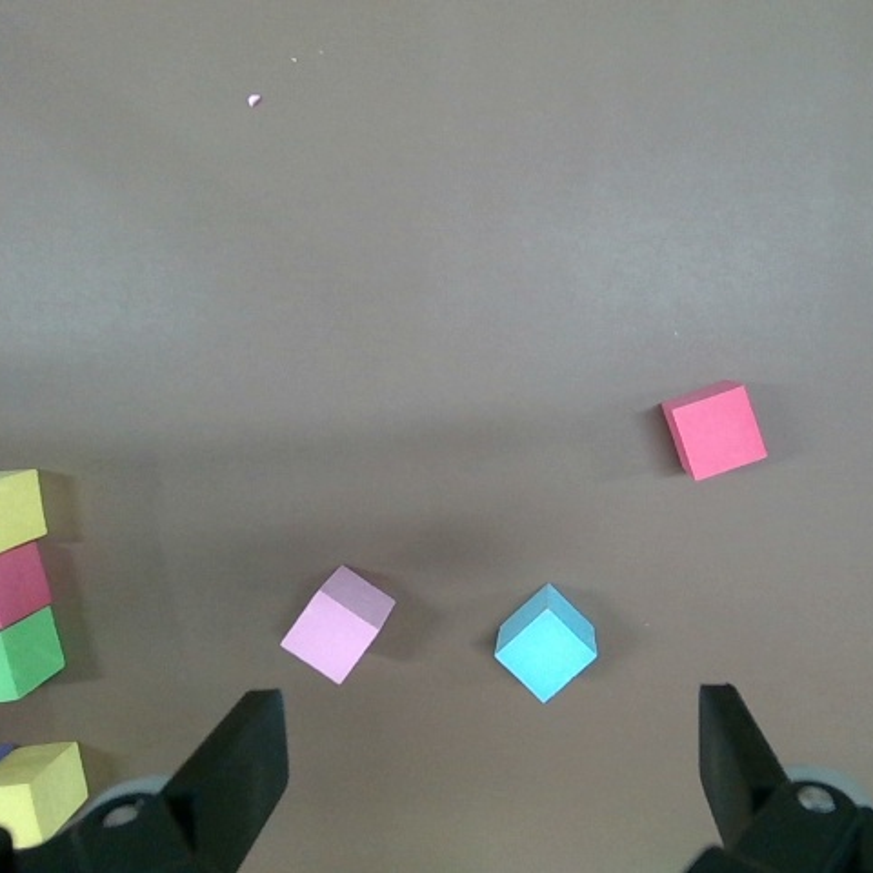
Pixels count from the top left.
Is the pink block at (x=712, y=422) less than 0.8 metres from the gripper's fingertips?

Yes

